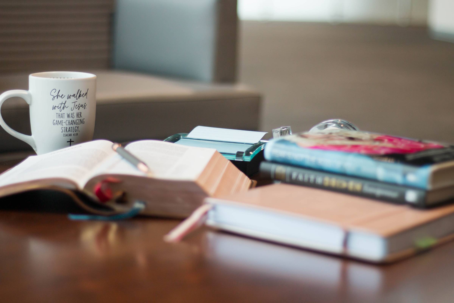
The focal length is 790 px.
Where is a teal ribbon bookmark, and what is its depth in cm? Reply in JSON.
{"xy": [115, 217], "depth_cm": 83.2}
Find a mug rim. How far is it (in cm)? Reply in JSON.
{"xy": [54, 73], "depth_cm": 107.1}
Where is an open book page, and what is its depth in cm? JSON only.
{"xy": [160, 161], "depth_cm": 88.2}
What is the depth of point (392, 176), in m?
0.79
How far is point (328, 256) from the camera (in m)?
0.76
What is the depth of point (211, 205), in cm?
80.5
